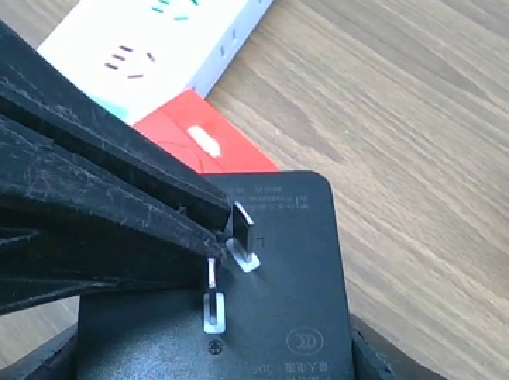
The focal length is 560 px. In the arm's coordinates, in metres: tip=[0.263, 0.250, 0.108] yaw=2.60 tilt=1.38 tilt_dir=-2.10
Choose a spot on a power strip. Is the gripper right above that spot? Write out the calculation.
Power strip: at (160, 27)
Spot straight below the gripper: (219, 329)
Error right in the image ≈ -0.036 m
Error up in the image ≈ 0.178 m
Image right, in the arm's axes = (cos(yaw), sin(yaw)) = (cos(2.60), sin(2.60)) = (-0.857, 0.516)
Image up, in the arm's axes = (-sin(yaw), cos(yaw)) = (-0.516, -0.857)
Move = error right × image right + error up × image up = -0.036 × (-0.857, 0.516) + 0.178 × (-0.516, -0.857) = (-0.061, -0.171) m
New position = tip + move = (0.263, 0.250) + (-0.061, -0.171) = (0.202, 0.079) m
Length of the move = √((-0.061)² + (-0.171)²) = 0.182 m
Lined up (within 0.02 m)? 0.182 ≥ 0.02, so no
